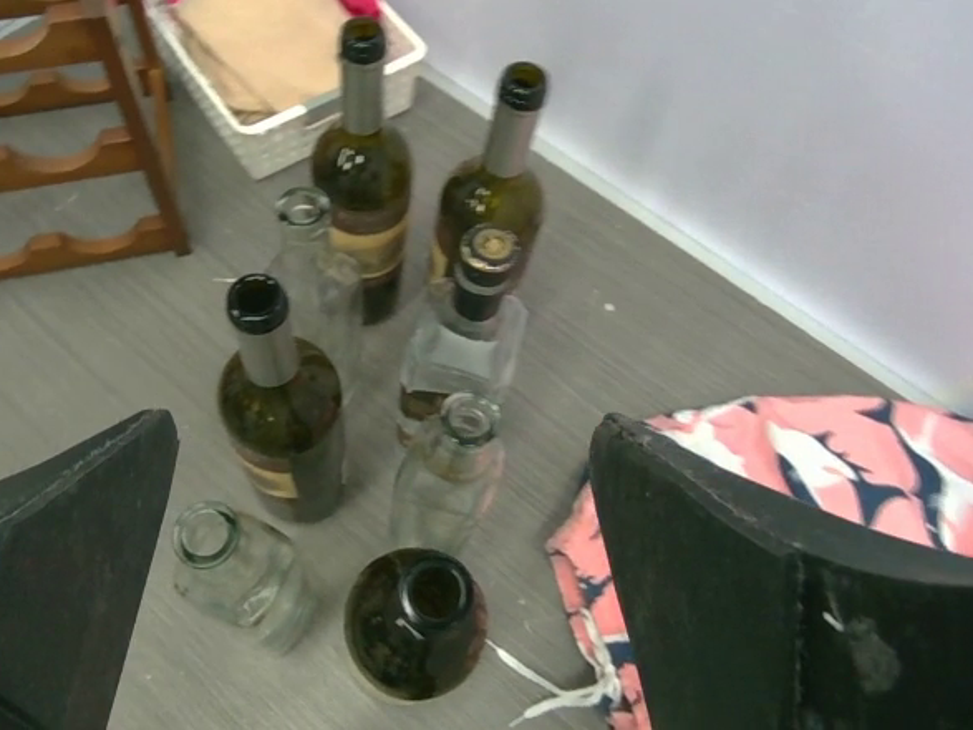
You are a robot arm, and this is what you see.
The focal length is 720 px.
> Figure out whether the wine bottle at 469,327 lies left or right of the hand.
right
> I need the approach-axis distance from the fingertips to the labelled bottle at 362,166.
32cm forward.
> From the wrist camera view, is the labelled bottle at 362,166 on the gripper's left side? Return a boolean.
True
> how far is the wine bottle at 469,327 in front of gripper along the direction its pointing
18cm more.
